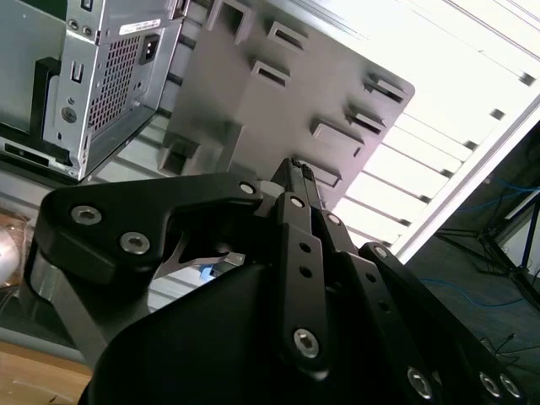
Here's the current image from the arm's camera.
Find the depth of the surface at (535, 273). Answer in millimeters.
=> Roughly 1120 millimeters from the viewpoint.
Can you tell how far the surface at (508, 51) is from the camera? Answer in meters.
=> Roughly 0.319 meters.
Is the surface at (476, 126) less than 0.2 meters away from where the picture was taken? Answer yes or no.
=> No
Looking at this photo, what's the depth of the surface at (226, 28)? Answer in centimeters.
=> 31.2 centimeters or so.
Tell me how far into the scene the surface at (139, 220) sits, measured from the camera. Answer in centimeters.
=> Depth: 8.1 centimeters.
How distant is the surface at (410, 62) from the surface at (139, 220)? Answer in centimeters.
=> I'd say 33.1 centimeters.
